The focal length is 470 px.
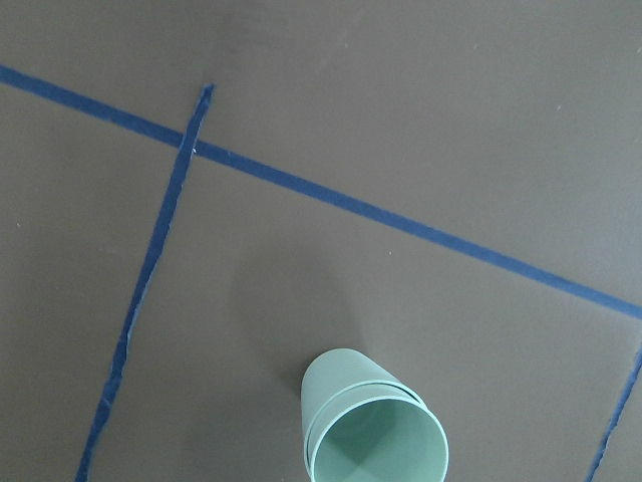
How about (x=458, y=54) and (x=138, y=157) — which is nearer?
(x=138, y=157)

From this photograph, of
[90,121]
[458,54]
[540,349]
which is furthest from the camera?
[540,349]

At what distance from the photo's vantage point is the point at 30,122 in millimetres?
286

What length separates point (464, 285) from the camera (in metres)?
0.352

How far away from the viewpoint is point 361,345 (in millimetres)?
343

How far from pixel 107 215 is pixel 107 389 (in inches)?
4.65

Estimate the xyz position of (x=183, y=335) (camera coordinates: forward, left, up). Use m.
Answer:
(0.320, 0.095, -0.064)

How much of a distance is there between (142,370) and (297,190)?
0.162 meters

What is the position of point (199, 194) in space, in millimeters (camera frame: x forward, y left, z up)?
(309, 81, 32)

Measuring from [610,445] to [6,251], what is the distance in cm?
48.5

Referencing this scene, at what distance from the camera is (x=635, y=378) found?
1.275 feet

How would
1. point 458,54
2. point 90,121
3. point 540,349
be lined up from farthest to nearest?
point 540,349 > point 458,54 > point 90,121

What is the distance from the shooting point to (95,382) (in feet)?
1.028

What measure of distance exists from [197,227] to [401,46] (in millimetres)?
185

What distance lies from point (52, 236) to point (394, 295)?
23.4 cm

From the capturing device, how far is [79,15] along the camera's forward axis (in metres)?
0.282

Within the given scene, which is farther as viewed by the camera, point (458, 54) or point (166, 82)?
point (458, 54)

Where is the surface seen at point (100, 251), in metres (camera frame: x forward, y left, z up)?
(0.303, 0.143, -0.006)

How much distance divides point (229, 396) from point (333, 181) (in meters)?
0.169

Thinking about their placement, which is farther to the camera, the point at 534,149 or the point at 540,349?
the point at 540,349

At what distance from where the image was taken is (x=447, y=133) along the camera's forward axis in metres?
0.333

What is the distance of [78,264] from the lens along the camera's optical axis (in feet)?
0.991

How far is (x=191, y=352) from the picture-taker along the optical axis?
32.2 cm
